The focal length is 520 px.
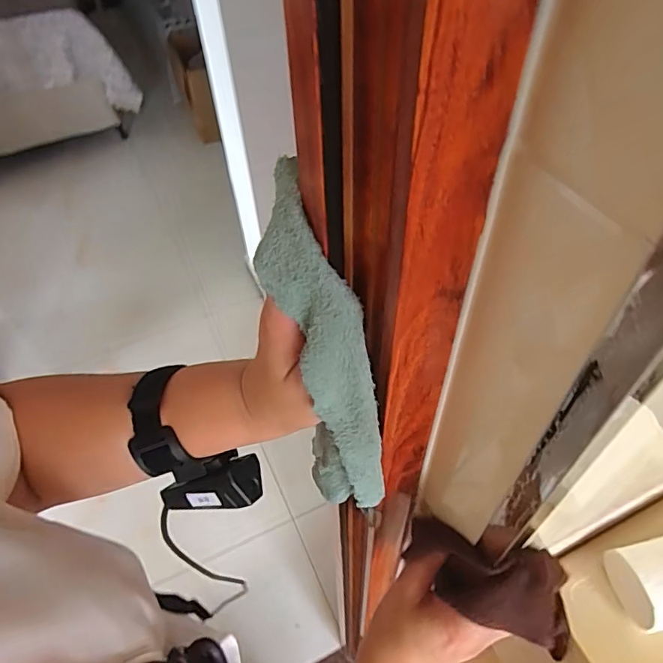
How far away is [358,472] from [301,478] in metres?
1.153

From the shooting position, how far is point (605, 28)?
13.3cm

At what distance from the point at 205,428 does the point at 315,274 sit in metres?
0.136

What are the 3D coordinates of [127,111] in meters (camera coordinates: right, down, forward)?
(-0.993, -1.069, 2.503)

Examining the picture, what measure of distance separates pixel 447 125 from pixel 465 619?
1.020 ft

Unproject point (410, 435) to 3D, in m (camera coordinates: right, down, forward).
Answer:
(0.049, 0.065, 0.322)

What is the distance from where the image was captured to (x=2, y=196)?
2.355 metres

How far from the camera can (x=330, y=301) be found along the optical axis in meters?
0.235

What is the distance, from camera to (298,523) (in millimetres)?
1391

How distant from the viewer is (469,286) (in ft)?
0.728

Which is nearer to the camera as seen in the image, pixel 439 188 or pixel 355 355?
pixel 439 188

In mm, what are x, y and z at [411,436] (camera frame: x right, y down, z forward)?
(50, 66, 324)

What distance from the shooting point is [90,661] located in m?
0.220

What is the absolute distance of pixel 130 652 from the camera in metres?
0.238

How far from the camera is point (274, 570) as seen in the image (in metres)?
1.347

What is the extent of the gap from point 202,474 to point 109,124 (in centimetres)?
268.3

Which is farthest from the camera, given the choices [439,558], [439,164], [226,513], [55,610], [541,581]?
[226,513]

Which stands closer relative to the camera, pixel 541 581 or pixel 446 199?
pixel 446 199

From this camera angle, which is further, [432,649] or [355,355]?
[432,649]

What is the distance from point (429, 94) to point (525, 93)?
1.23 inches

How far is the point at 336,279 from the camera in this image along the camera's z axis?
9.10 inches

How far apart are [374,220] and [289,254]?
0.151ft

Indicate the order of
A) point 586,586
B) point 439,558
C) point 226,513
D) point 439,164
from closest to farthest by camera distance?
point 439,164, point 439,558, point 586,586, point 226,513
